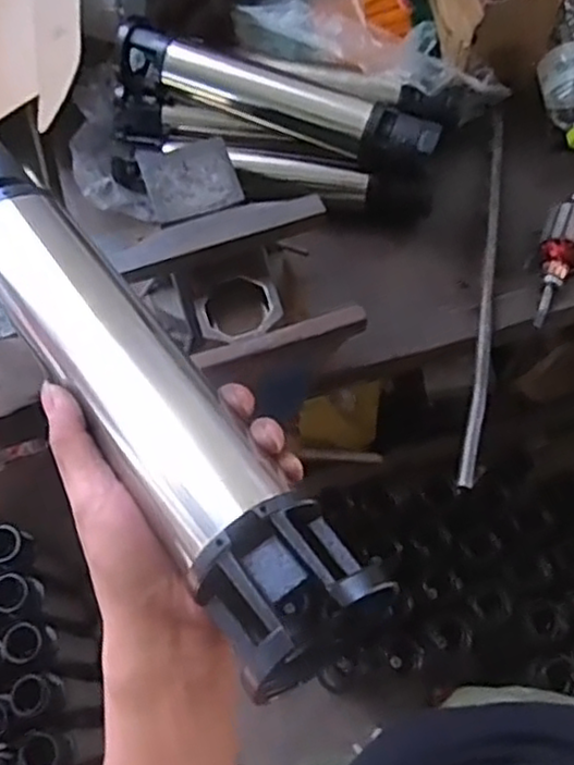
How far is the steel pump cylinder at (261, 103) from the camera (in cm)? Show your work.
Edge pixels: (121, 56), (435, 154)
Real size ~ 36.1 cm
Size in pixels = sqrt((435 - 121)**2 + (154 - 56)**2) = 329 px
Focal length ~ 750 px
Depth = focal length * real size / size in pixels = 750 * 36.1 / 329 = 82.3 cm
